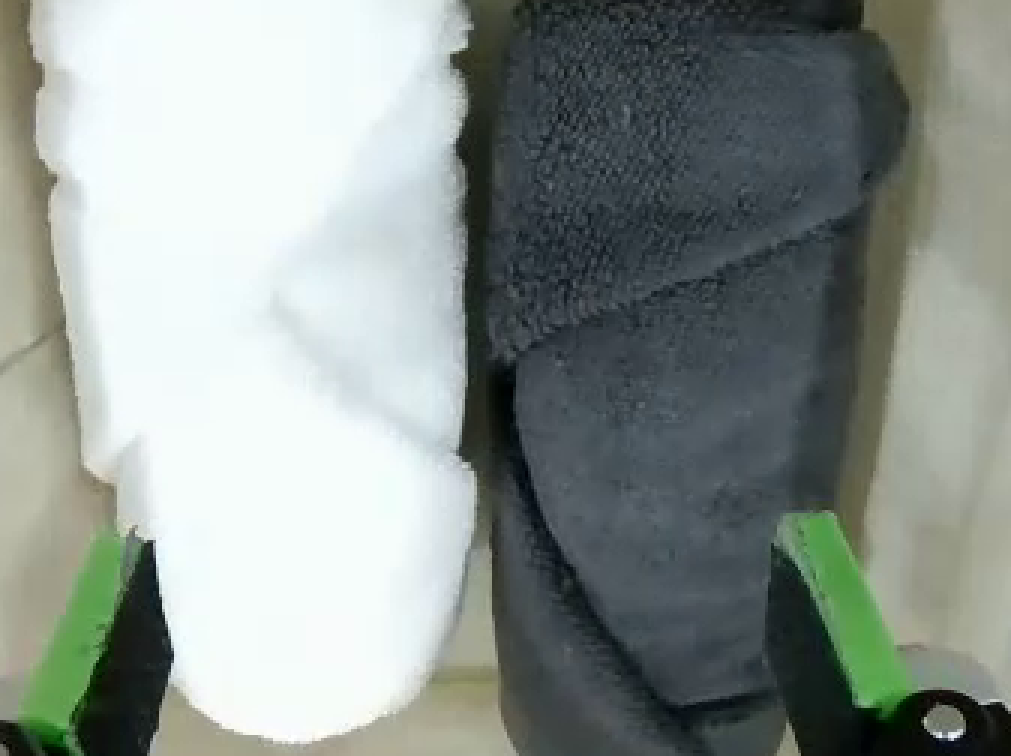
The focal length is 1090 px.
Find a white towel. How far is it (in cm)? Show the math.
Location: (256, 385)
Edge pixels: (49, 218), (460, 206)
Span in the image = sqrt((460 - 49)^2 + (218 - 206)^2) = 411 px
True span: about 7.6 cm
Depth = focal length * true span / span in the image = 1090 * 7.6 / 411 = 20.2 cm
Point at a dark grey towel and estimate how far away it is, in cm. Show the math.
Location: (676, 352)
Edge pixels: (484, 311), (857, 373)
Span in the image = sqrt((857 - 484)^2 + (373 - 311)^2) = 378 px
True span: about 7.5 cm
Depth = focal length * true span / span in the image = 1090 * 7.5 / 378 = 21.6 cm
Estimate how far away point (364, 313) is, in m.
0.194
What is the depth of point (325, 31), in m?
0.171
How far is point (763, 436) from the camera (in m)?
0.203
